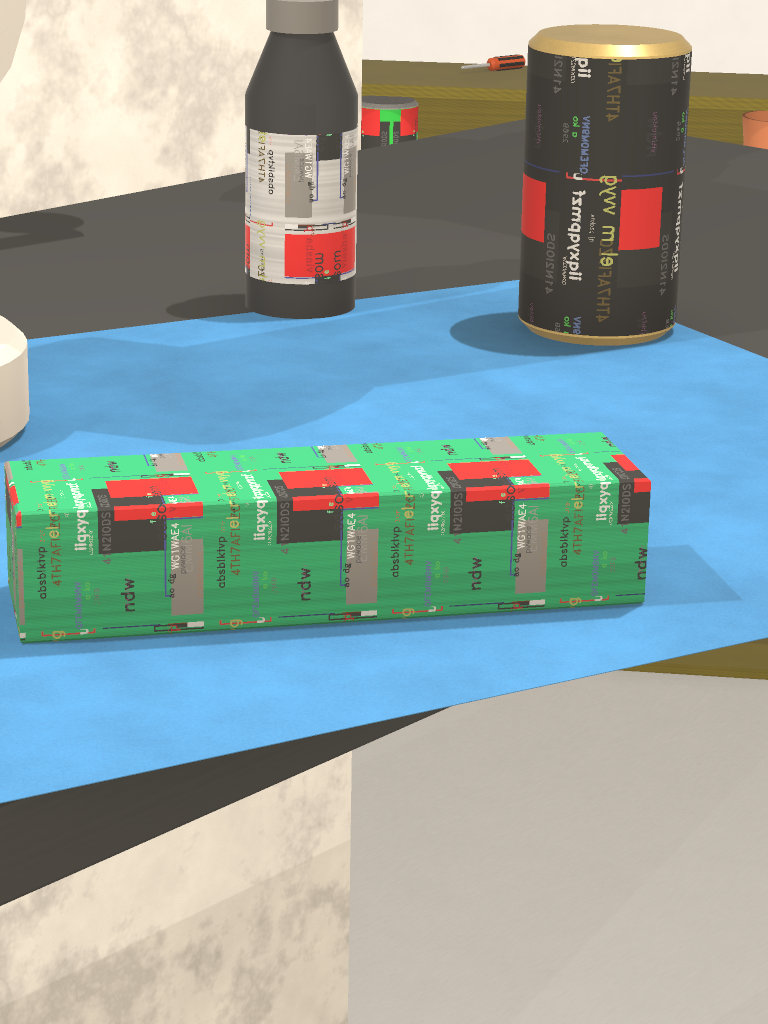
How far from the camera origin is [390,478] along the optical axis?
703 millimetres

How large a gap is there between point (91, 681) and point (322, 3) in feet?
1.392

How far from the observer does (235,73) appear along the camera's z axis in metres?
1.540

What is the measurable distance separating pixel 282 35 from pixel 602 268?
16.4 cm

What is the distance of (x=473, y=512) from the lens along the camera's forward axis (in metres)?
0.698

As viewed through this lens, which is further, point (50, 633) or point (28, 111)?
point (28, 111)

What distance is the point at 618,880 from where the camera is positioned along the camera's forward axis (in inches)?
95.37

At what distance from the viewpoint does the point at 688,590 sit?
0.732 meters

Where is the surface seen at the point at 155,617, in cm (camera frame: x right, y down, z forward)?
(-6.5, 3.0, 68.8)

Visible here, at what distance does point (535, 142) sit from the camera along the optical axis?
981mm

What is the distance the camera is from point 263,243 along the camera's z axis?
1.021 meters

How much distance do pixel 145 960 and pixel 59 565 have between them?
1.043 meters

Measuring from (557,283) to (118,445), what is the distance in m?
0.221

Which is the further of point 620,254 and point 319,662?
point 620,254

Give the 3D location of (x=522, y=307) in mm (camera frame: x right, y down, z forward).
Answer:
(58, -85, 1010)

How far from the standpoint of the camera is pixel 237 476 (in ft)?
2.304

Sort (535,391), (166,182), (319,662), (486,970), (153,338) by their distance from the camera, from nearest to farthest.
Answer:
(319,662) → (535,391) → (153,338) → (166,182) → (486,970)
